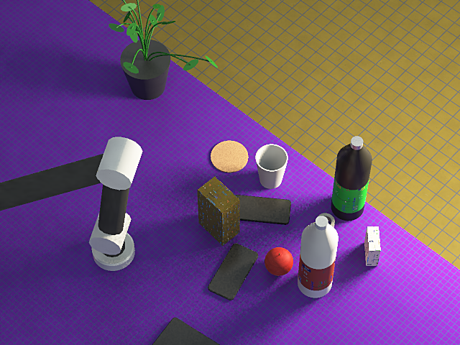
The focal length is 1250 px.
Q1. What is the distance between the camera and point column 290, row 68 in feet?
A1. ~14.4 feet.

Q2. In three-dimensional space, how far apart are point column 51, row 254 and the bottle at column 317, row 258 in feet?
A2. ~2.3 feet.

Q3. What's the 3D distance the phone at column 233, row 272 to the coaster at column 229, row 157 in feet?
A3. ~1.2 feet.

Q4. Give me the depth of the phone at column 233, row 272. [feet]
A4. ~10.5 feet.

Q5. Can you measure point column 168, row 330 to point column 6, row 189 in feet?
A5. ~1.8 feet.

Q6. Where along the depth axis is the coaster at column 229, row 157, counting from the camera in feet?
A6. ~11.1 feet.

